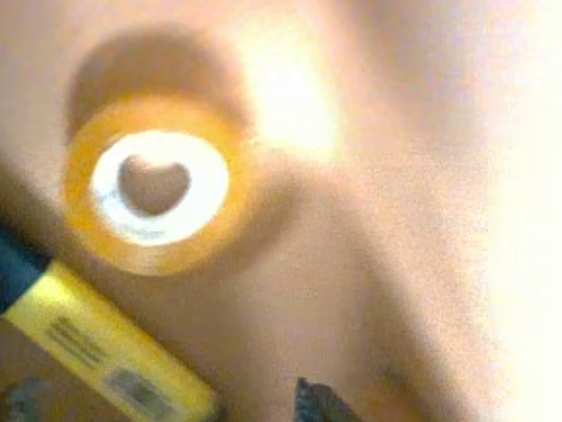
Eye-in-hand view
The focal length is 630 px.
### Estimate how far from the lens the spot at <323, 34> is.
It's roughly 203 mm from the lens.

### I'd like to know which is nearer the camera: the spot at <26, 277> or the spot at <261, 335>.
The spot at <26, 277>, I think.

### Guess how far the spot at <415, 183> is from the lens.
225 mm from the camera.

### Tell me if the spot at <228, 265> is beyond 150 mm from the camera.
yes

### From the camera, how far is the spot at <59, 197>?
200 mm, roughly.

